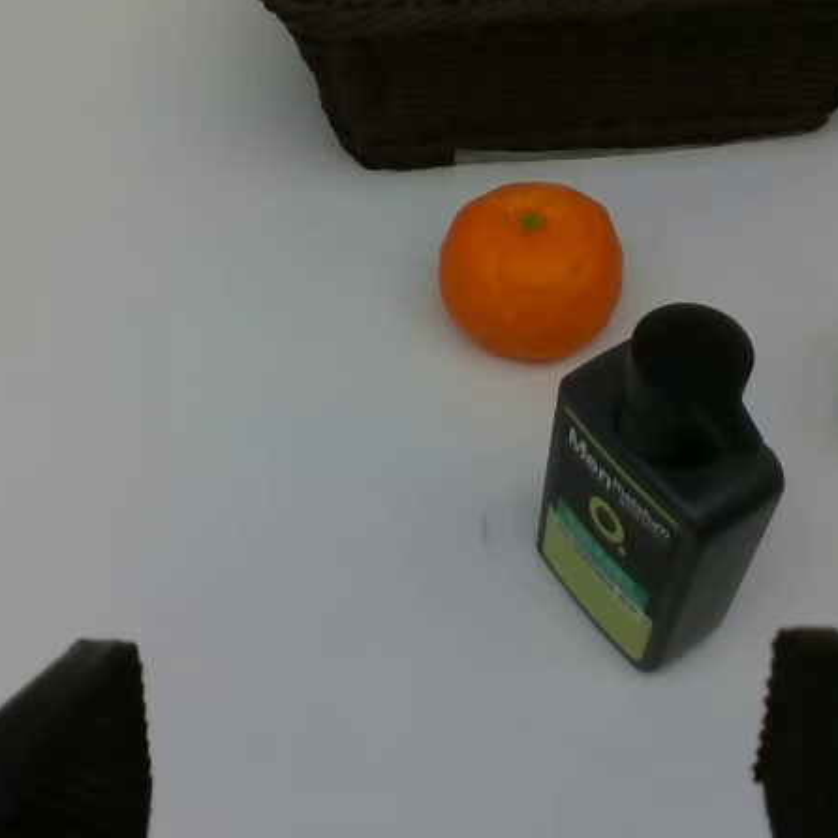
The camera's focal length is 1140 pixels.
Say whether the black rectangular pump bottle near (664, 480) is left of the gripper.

No

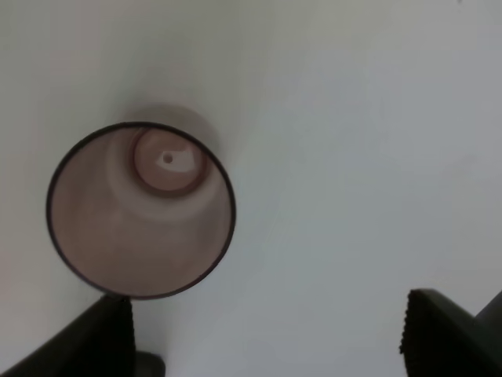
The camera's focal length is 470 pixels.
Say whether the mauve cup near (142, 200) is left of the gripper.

Yes

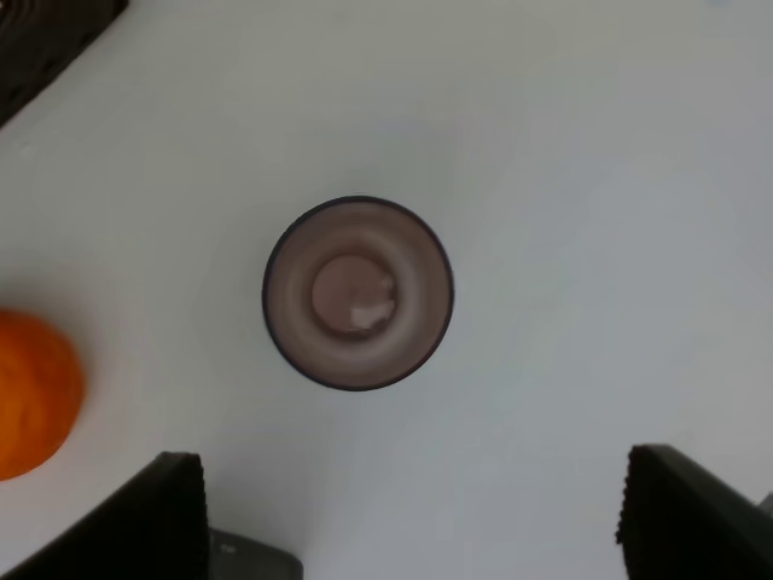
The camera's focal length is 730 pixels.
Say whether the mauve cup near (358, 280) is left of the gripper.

Yes

